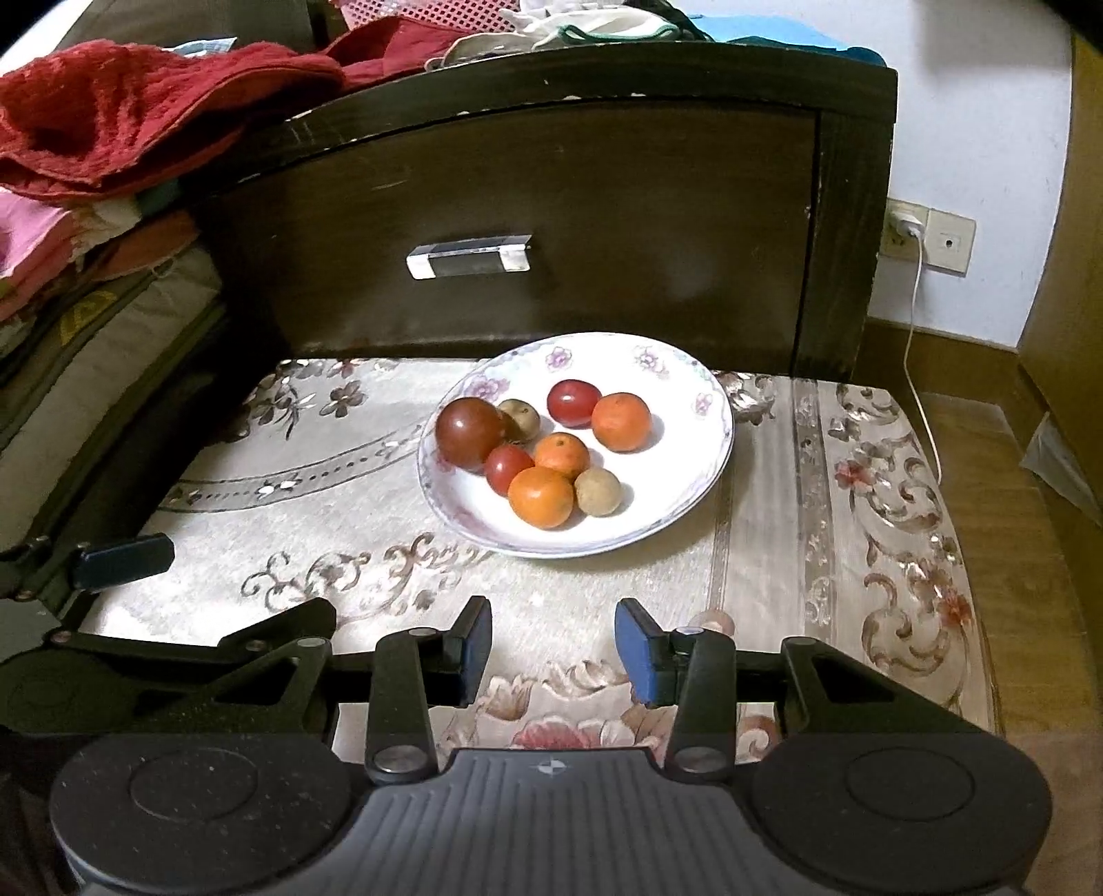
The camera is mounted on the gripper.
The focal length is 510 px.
Keeping the patterned beige cloth @ 825,533 where it is, which way must the tan round fruit @ 599,493 be moved to reach it, right or left?
A: left
B: right
B: right
Locate the patterned beige cloth @ 825,533 first; is the large dark red tomato @ 469,424 on its left or right side in the image?
A: right
B: left
B: left
With respect to the large dark red tomato @ 469,424, is the white floral plate @ 664,477 on the right or the left as seen in the photo?
A: left
B: right
B: right
